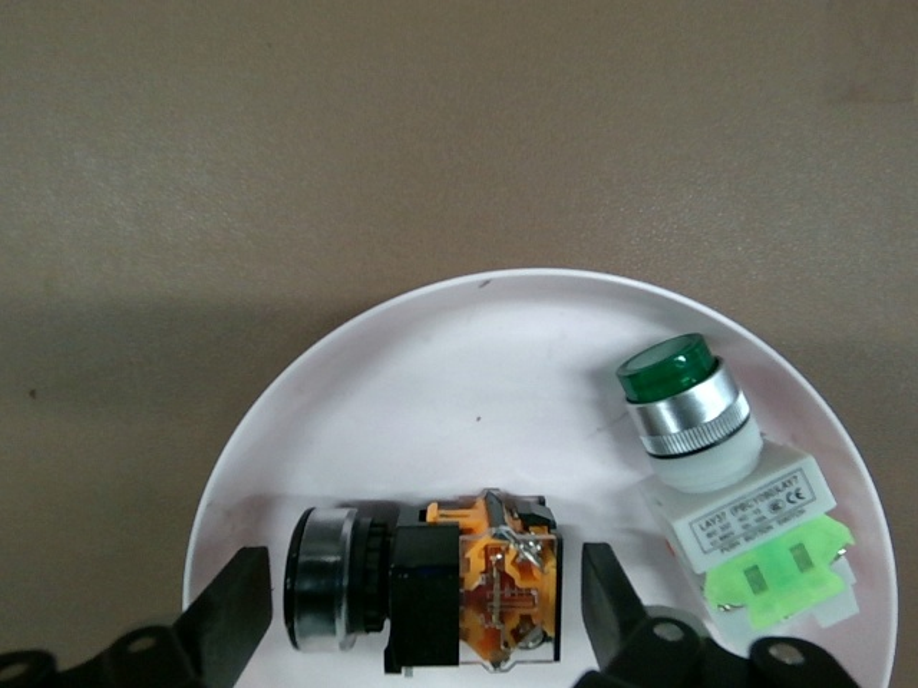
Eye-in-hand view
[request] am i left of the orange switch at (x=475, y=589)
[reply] Yes
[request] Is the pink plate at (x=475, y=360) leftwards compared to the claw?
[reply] No
